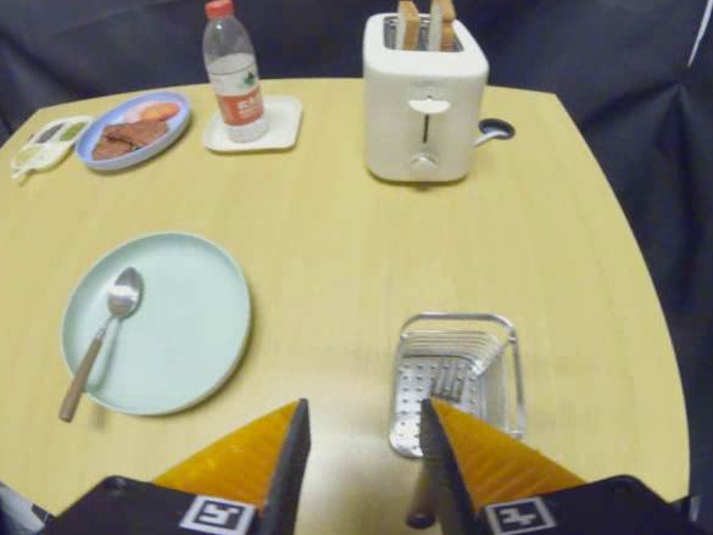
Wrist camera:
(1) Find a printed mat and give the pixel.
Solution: Not in this picture
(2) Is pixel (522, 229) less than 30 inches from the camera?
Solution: Yes
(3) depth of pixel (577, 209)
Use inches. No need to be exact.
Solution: 16
